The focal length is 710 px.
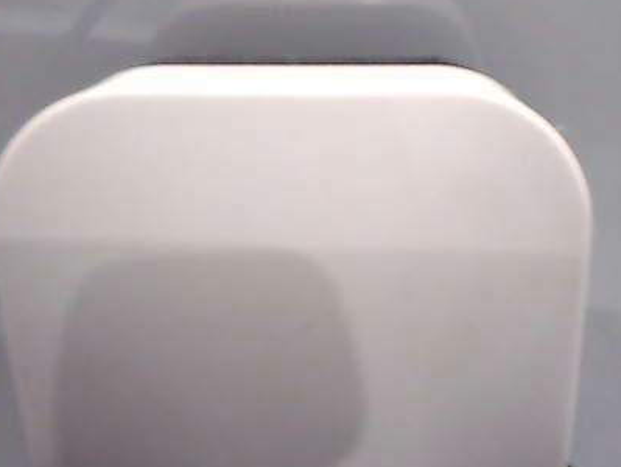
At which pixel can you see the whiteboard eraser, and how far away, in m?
(293, 312), 0.073 m

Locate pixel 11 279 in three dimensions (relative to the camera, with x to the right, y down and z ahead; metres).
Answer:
(-0.029, 0.004, 0.073)

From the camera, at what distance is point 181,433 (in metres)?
0.08

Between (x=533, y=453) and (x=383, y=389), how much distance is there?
1.9cm

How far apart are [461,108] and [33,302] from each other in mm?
46

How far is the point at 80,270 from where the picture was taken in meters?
0.07

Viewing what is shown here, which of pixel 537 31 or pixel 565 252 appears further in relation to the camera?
pixel 537 31

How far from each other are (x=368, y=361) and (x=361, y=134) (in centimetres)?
2.4

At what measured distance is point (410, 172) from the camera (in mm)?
68

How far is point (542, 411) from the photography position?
77mm

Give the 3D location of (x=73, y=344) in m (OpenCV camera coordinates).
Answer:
(-0.024, 0.011, 0.075)

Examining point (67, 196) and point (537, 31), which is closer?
point (67, 196)

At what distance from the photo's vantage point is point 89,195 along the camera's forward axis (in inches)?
2.74

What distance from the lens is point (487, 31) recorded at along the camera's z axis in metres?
0.10

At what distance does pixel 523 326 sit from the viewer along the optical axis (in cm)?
7.3

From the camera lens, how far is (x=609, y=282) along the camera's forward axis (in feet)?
0.38

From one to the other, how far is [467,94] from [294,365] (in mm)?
33
